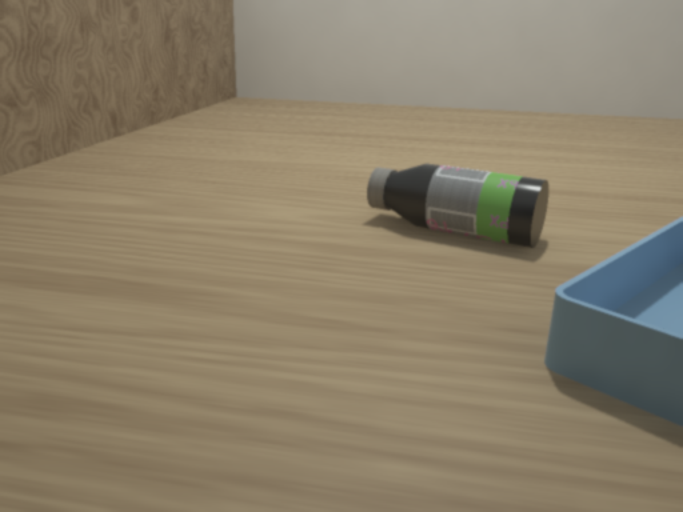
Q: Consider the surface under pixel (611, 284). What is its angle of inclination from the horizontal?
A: about 90°
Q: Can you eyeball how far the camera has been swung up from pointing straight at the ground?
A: about 69°
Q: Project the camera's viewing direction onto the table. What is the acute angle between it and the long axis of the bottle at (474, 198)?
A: about 61°
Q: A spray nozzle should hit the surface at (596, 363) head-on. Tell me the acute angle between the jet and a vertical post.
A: about 90°
